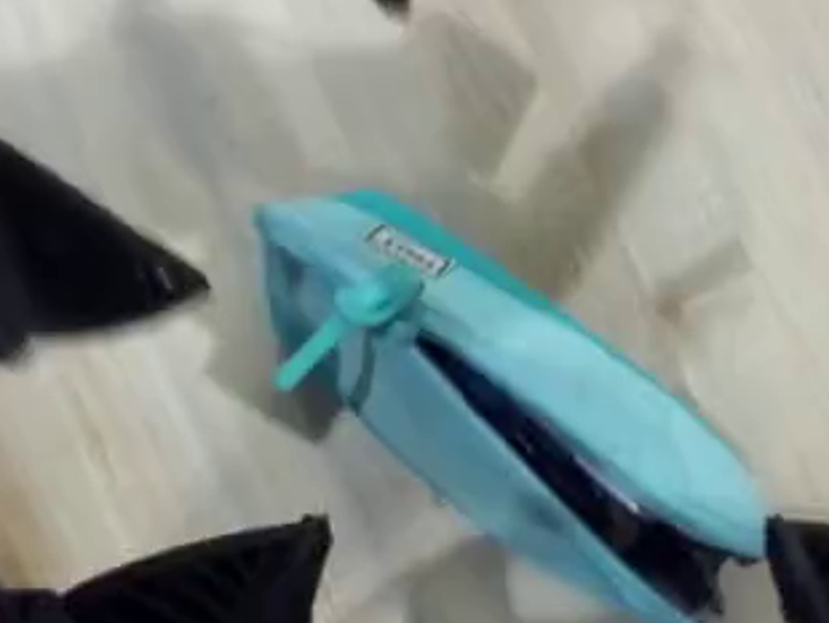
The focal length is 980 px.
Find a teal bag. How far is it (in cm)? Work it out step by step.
Pixel: (541, 431)
Opposite edges: (263, 237), (724, 563)
Size in pixels = √((724 − 263)² + (563 − 237)²) = 565 px
Physical size ≈ 22.3 cm
Depth = focal length × physical size ÷ size in pixels = 980 × 22.3 ÷ 565 = 38.7 cm
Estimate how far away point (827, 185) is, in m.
0.42
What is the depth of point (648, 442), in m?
0.36
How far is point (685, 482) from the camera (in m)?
0.35
